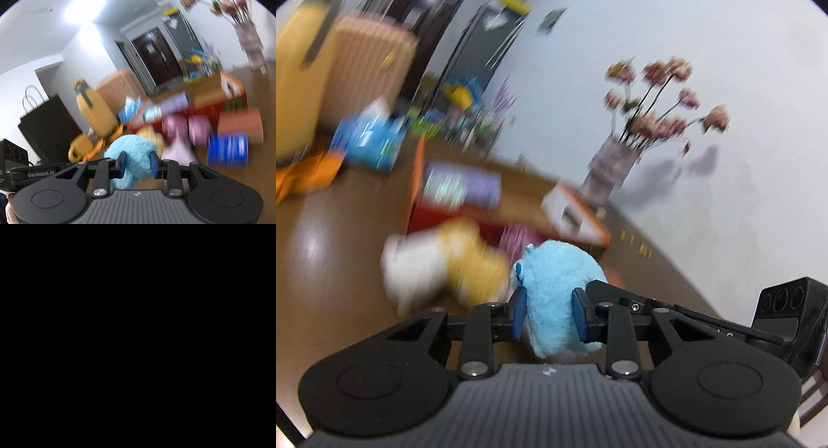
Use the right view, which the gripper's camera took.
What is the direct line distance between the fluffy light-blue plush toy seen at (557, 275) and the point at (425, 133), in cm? 283.7 cm
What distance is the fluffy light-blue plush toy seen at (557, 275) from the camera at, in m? 0.157 m
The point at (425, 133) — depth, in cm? 241.2 cm
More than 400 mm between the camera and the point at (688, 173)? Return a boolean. true
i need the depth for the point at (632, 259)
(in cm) 64.1 cm
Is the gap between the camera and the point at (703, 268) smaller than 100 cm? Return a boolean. true
